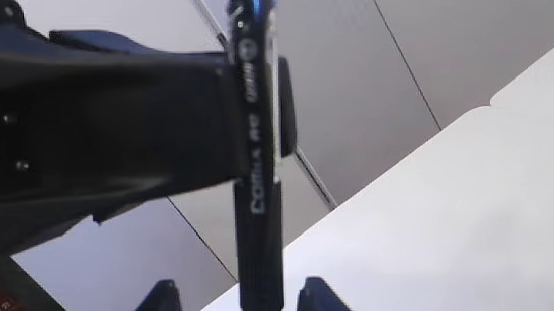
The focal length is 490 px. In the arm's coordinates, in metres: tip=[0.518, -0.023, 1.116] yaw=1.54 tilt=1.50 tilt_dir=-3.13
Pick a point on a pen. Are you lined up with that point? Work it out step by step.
Pen: pixel (257, 168)
Spot straight below the gripper: (235, 293)
Error right in the picture ≈ 0.024 m
Error up in the picture ≈ -0.011 m, ignoring height (the point only appears above the landing spot because of the viewpoint)
Picture right, in the arm's axes = (cos(yaw), sin(yaw)) = (cos(1.54), sin(1.54)) = (0.031, 1.000)
Picture up, in the arm's axes = (-sin(yaw), cos(yaw)) = (-1.000, 0.031)
Move = error right · picture right + error up · picture up = 0.024 · (0.031, 1.000) + (-0.011) · (-1.000, 0.031) = (0.012, 0.024) m
Goal = tip + move = (0.518, -0.023) + (0.012, 0.024) = (0.530, 0.001) m
Distance to move = √(0.012² + 0.024²) = 0.027 m
Lined up (within 0.02 m)? 0.027 ≥ 0.02, so no
